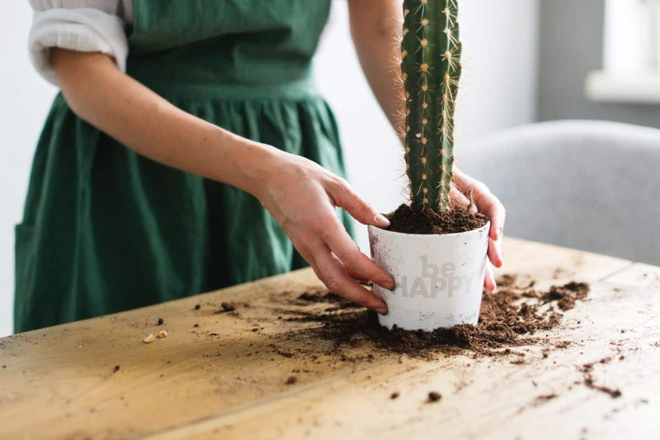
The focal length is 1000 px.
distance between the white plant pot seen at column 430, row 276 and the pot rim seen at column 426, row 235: 50 mm
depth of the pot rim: 1102 mm
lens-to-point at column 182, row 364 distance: 1093 mm
